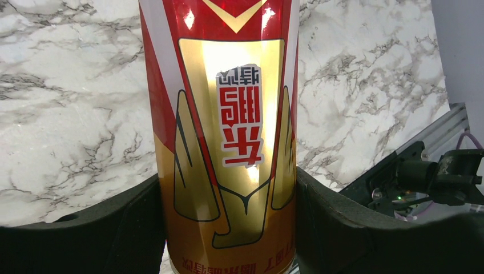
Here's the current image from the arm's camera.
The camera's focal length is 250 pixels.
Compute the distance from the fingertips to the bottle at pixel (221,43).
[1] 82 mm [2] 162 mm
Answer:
[1] 82 mm
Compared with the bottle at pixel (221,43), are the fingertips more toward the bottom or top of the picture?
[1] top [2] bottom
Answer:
[2] bottom
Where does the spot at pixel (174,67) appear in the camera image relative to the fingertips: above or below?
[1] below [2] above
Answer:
[2] above
